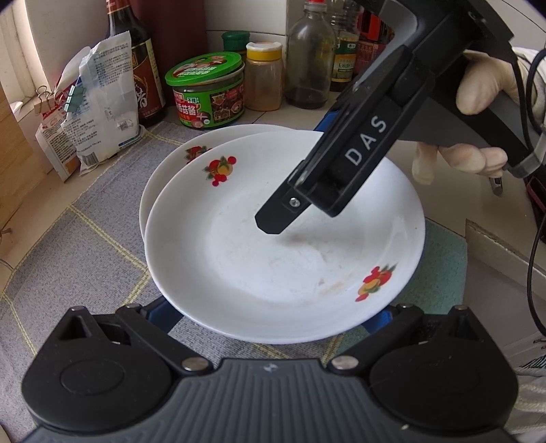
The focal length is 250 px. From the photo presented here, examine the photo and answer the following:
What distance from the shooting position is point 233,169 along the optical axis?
0.199 m

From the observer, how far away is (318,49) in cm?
26.3

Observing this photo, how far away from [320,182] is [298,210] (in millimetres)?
41

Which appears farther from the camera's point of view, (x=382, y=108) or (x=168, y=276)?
(x=168, y=276)

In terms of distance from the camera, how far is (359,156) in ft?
0.274

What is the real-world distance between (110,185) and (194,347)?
21.1 cm

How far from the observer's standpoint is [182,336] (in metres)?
0.168

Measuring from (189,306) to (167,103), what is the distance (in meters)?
0.348

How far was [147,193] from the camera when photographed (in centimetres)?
19.4

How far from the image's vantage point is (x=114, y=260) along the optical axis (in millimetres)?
201

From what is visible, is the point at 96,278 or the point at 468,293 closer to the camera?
the point at 96,278

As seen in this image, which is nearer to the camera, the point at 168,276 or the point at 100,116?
the point at 168,276

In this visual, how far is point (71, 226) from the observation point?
221 millimetres

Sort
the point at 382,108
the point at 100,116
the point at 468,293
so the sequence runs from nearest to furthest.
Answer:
the point at 382,108 < the point at 468,293 < the point at 100,116

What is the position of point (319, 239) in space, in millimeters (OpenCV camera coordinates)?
(32, 7, 163)

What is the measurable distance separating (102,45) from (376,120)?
309mm

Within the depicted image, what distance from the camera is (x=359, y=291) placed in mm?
123

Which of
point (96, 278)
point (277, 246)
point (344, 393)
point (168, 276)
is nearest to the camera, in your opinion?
point (344, 393)

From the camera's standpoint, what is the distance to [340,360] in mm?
61

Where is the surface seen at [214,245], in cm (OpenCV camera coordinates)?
(-3.7, 1.1, 16.6)

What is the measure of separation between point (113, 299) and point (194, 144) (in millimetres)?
161

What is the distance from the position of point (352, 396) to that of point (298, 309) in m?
0.083

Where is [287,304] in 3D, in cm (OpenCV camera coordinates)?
(1.0, 4.2, 13.6)
